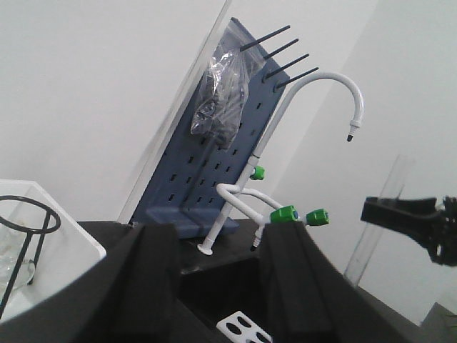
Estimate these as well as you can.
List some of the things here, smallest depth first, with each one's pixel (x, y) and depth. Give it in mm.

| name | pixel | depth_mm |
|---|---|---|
| white plastic tray | [68, 252] | 467 |
| white plastic tray | [237, 326] | 483 |
| white lab faucet | [228, 191] | 786 |
| clear plastic bag | [223, 94] | 791 |
| black sink | [213, 294] | 893 |
| blue drying rack | [181, 191] | 936 |

